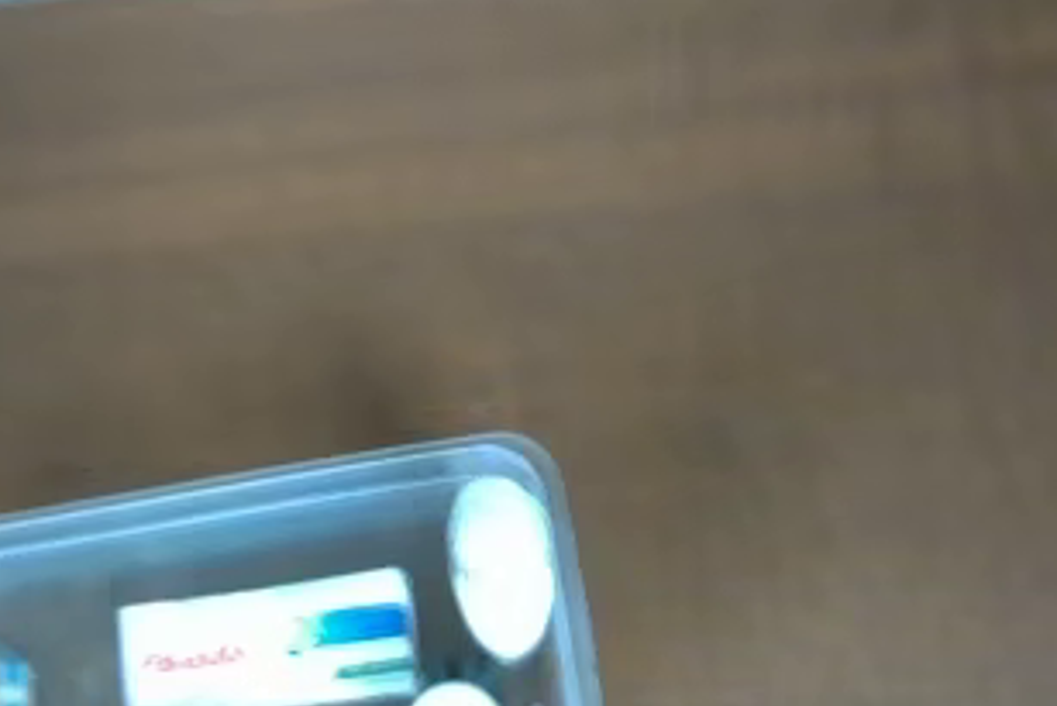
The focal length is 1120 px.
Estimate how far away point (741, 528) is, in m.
0.477
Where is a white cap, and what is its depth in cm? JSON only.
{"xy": [500, 525], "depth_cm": 37.5}
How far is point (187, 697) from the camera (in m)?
0.465
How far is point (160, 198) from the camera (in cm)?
54.1
